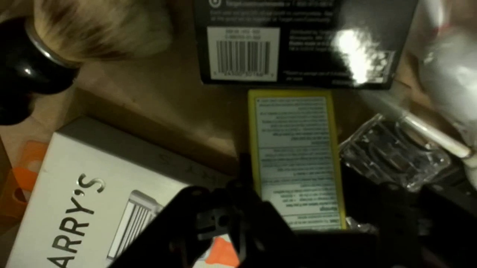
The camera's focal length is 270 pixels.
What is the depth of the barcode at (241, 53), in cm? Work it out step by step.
Physical size: about 3.4 cm
Opposite edges: (209, 53), (278, 54)
Size in pixels = sqrt((278 - 209)^2 + (54 - 53)^2) = 69 px
Distance from the camera = focal length * physical size / size in pixels = 270 * 3.4 / 69 = 13.3 cm
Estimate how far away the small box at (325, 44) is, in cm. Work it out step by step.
Physical size: about 9.5 cm
Opposite edges: (197, 44), (404, 44)
Size in pixels = 404 - 197 = 207 px
Distance from the camera = focal length * physical size / size in pixels = 270 * 9.5 / 207 = 12.4 cm
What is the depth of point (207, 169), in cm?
18.2
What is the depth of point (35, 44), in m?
0.12
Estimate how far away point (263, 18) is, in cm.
12.4
